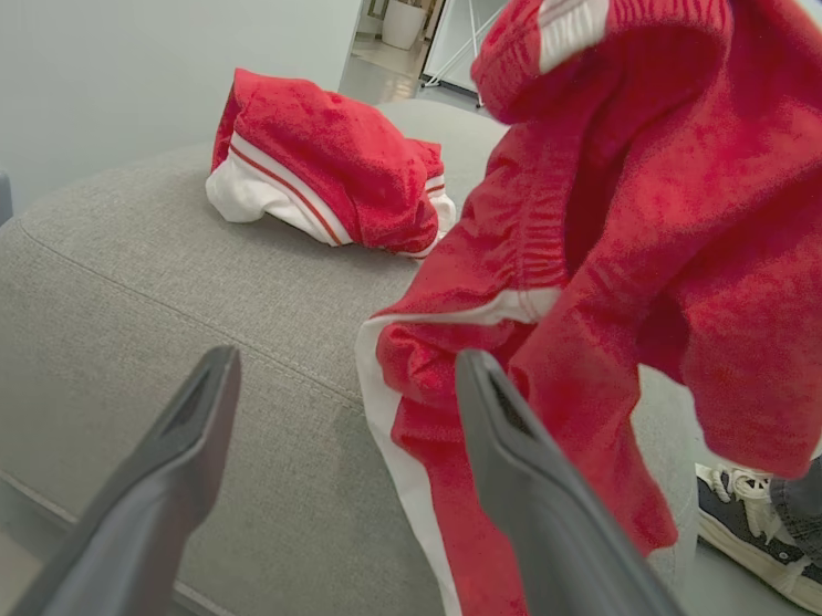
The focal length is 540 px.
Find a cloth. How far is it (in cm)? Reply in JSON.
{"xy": [318, 167], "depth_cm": 35.9}
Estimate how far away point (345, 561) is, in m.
0.33
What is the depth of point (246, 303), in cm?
34.7
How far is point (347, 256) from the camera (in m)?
0.40
